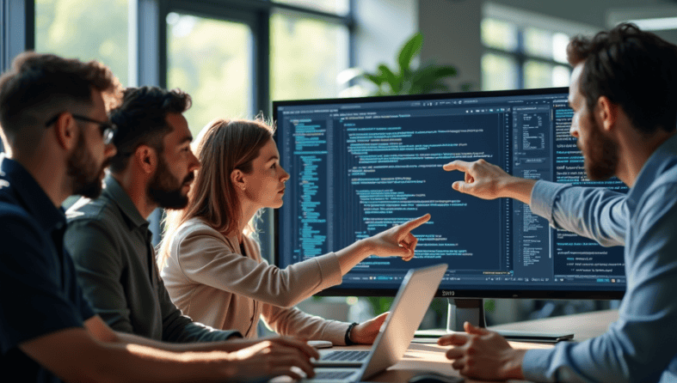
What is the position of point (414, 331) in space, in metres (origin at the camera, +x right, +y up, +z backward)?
(0.17, -0.32, -2.03)

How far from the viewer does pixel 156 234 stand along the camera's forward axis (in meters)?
4.88

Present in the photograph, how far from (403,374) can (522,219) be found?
2.05 ft

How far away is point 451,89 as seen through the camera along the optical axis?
617cm

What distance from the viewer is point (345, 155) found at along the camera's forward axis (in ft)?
7.76

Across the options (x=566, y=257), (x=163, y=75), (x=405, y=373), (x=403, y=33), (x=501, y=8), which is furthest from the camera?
(x=501, y=8)

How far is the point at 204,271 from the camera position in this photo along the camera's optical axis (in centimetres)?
223

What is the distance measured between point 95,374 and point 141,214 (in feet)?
2.12

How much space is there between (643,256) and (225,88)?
4279 millimetres

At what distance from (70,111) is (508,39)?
7.52 metres

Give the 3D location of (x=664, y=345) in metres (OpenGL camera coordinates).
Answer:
(0.55, -0.26, -1.50)

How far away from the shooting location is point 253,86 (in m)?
5.80

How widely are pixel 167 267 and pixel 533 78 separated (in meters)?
7.38

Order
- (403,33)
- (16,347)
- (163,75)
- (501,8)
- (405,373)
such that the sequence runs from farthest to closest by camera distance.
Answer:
1. (501,8)
2. (403,33)
3. (163,75)
4. (405,373)
5. (16,347)

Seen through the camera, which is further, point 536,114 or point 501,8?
point 501,8

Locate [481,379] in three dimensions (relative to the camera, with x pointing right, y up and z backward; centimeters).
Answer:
(27, -36, -170)

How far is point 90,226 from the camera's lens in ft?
6.13

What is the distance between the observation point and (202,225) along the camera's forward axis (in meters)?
2.32

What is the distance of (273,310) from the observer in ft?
8.32

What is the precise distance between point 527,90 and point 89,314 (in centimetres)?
119

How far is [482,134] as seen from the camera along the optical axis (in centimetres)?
225

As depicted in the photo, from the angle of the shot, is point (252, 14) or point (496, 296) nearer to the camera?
point (496, 296)

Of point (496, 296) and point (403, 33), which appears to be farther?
point (403, 33)
